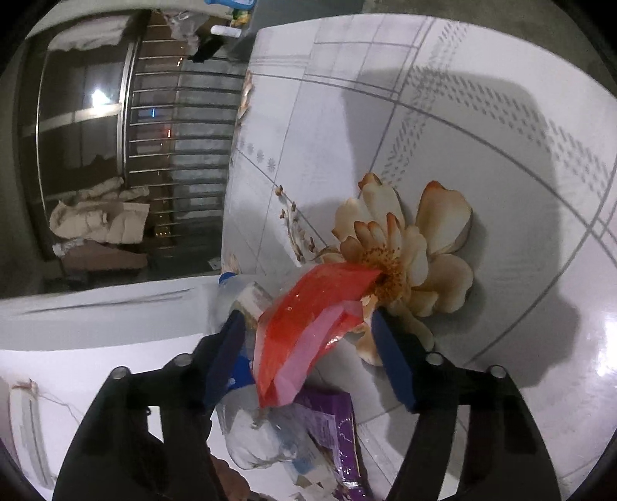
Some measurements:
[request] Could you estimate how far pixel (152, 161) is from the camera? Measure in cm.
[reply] 166.4 centimeters.
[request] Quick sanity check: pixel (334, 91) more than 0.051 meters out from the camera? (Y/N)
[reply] Y.
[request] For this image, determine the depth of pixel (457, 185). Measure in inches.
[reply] 3.0 inches.
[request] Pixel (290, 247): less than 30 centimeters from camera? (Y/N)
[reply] Y.
